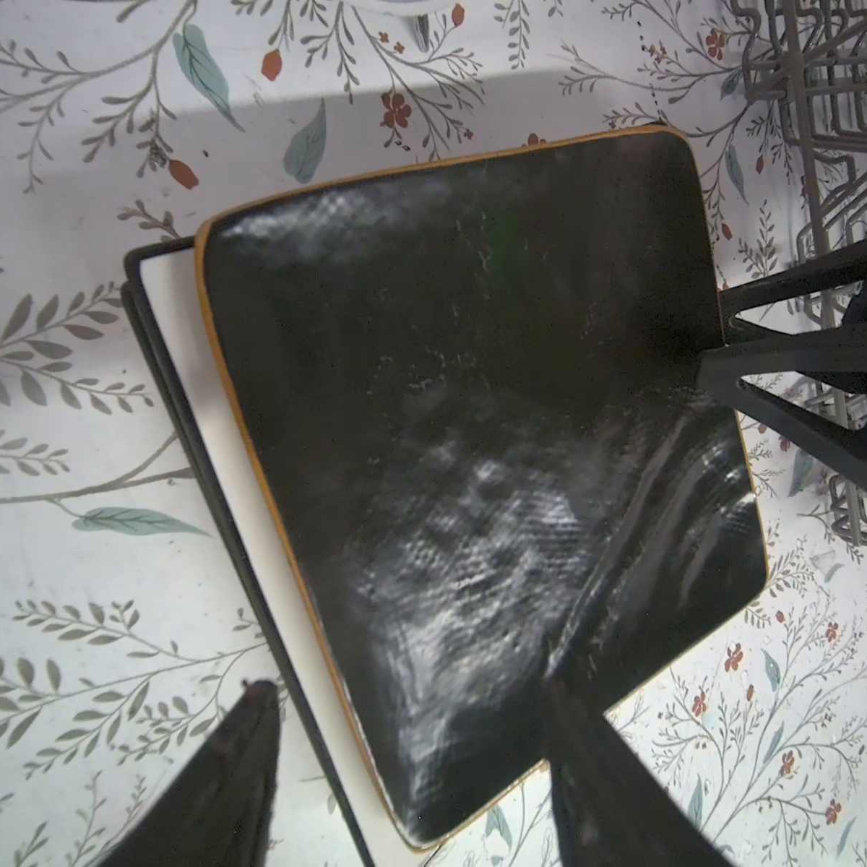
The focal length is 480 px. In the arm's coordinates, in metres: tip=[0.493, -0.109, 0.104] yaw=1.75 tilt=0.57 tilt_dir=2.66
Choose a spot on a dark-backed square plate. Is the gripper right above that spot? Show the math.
Dark-backed square plate: pixel (467, 317)
Where the gripper would land: (345, 607)
Gap right in the picture ≈ 0.044 m
Gap up in the picture ≈ 0.085 m
Picture right, in the arm's axes = (cos(yaw), sin(yaw)) = (cos(1.75), sin(1.75)) = (-0.178, 0.984)
Picture up, in the arm's axes = (-sin(yaw), cos(yaw)) = (-0.984, -0.178)
Move = gap right × picture right + gap up × picture up = 0.044 × (-0.178, 0.984) + 0.085 × (-0.984, -0.178) = (-0.091, 0.028) m
New position = tip + move = (0.493, -0.109) + (-0.091, 0.028) = (0.402, -0.081) m
Distance to move = √((-0.091)² + 0.028²) = 0.095 m
Lined up (within 0.02 m)? 0.095 ≥ 0.02, so no
